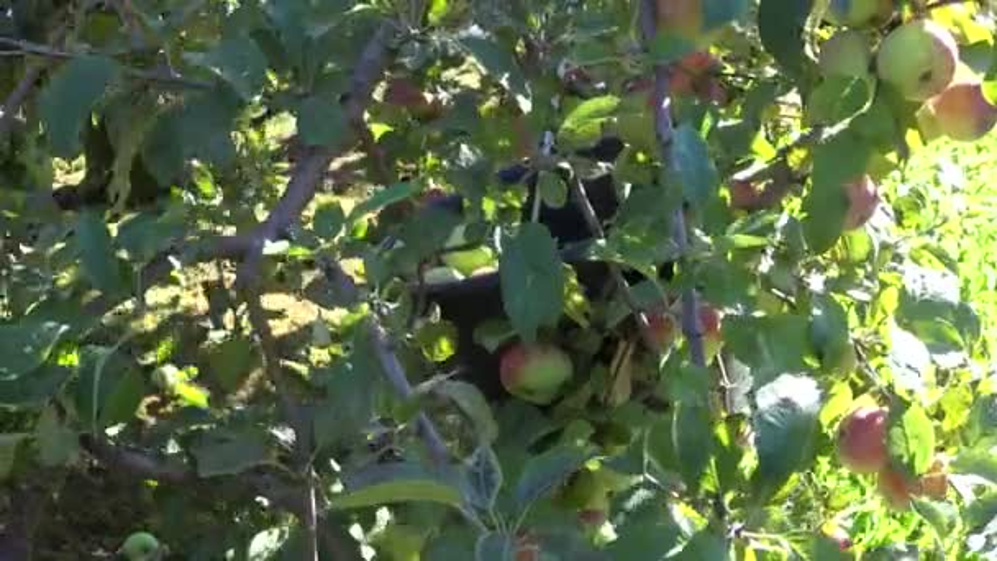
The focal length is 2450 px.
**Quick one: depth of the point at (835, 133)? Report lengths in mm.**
1822 millimeters

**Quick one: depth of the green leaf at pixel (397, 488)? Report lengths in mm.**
1640 millimeters

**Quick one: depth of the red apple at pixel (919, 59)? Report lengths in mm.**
1782 millimeters

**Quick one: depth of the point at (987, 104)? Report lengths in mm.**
1934 millimeters

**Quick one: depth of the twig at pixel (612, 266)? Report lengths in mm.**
2162 millimeters

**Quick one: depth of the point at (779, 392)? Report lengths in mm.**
1698 millimeters

